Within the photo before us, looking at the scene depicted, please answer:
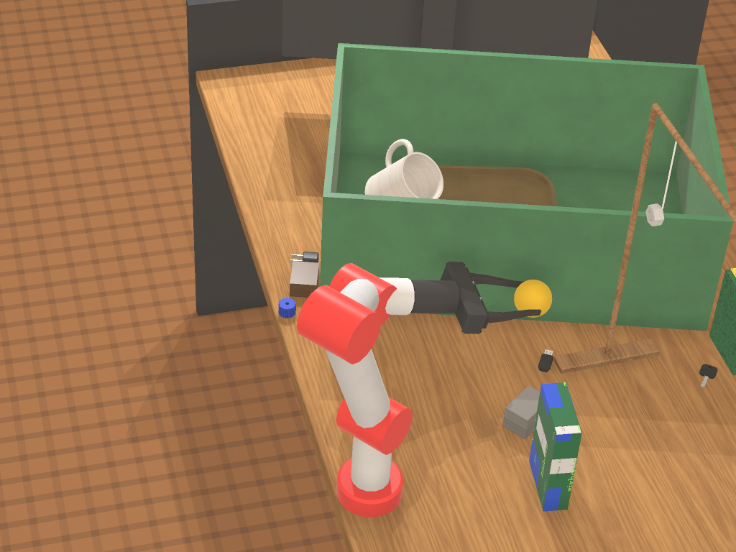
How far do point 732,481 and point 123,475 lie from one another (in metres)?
1.233

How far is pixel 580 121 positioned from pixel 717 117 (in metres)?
1.329

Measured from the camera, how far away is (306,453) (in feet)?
10.508

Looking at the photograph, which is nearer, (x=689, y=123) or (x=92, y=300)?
(x=689, y=123)

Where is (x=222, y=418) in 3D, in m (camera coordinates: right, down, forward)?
(-0.281, 0.275, 3.260)

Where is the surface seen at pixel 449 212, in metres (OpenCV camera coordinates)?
(0.120, -0.093, 2.478)

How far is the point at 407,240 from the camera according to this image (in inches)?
99.09

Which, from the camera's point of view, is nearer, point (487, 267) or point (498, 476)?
point (498, 476)

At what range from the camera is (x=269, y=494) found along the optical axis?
10.246 ft

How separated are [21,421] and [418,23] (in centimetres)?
108.6

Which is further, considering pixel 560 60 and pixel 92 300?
pixel 92 300

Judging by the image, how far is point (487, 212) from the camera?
2475mm

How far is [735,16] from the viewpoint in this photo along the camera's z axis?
14.462 feet

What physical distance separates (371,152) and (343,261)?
40.0 centimetres

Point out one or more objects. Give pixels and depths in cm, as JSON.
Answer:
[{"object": "nut", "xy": [655, 215], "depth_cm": 227.1}, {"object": "box", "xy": [555, 446], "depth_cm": 223.8}]

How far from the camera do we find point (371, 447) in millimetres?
2236

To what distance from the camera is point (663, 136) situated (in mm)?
2851

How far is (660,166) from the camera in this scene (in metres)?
2.894
